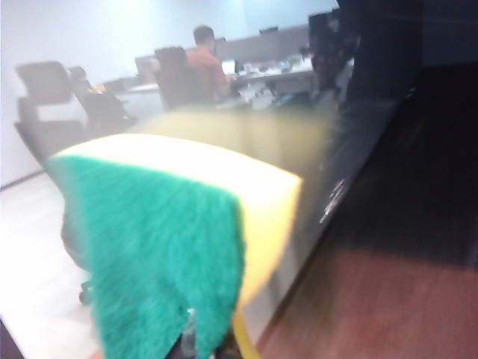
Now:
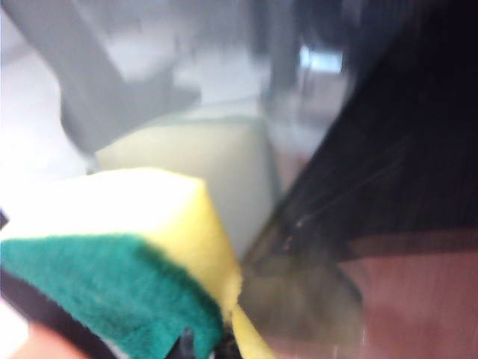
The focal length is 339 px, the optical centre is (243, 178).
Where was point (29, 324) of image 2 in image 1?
out of view
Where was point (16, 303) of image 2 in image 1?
out of view
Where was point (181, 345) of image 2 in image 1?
on the gripper
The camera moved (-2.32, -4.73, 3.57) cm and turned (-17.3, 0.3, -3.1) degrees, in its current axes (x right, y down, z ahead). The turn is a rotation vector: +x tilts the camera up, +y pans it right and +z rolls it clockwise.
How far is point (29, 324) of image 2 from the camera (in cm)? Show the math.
Match in image 1: out of view, so can't triangulate
Estimated depth ≈ 51.5 cm
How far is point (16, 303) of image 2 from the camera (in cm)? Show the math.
Match in image 1: out of view, so can't triangulate
Estimated depth ≈ 53.6 cm
